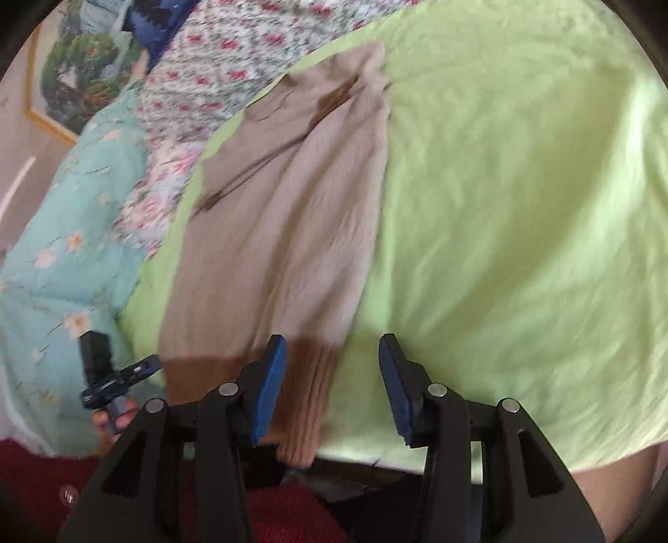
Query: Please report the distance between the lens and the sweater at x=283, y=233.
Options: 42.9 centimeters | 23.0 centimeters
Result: 23.0 centimeters
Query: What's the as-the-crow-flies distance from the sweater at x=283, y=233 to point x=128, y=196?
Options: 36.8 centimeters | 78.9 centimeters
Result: 78.9 centimeters
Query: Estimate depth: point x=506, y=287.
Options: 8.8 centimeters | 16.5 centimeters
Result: 8.8 centimeters
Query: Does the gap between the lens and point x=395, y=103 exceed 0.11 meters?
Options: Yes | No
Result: Yes
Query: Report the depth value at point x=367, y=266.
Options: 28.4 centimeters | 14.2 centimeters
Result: 14.2 centimeters
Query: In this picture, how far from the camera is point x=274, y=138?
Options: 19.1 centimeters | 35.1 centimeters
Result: 35.1 centimeters
